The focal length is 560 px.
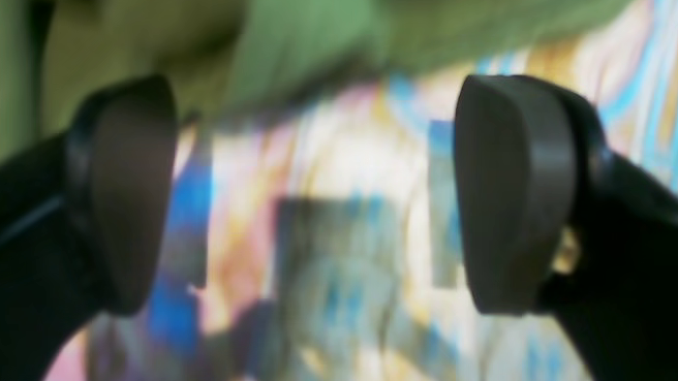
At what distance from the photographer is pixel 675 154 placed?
0.15 metres

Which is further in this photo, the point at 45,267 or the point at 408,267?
the point at 408,267

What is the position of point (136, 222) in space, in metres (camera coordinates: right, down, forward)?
(-0.033, 0.005, 0.092)

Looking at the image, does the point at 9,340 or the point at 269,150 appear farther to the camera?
the point at 269,150

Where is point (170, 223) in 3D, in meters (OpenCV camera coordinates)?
(-0.047, 0.009, 0.157)

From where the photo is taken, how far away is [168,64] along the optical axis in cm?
15.6

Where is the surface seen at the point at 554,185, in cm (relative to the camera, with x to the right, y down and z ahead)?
(2.9, -0.1, 7.6)

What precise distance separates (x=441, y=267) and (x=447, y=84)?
0.05 metres

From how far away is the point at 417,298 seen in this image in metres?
0.15

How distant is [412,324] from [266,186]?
0.178 ft

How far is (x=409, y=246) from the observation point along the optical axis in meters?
0.15

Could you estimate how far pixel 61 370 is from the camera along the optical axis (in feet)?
0.52

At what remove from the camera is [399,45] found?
153mm

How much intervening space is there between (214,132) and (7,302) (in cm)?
9.1

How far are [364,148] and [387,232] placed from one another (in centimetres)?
2.4

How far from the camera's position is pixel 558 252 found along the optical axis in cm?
8.2

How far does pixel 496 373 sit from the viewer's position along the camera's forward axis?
0.498 ft

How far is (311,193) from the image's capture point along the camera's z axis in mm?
155

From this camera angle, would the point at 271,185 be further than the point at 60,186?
Yes

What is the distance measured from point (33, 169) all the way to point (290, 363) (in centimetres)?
9.4

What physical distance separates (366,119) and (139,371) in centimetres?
9.3
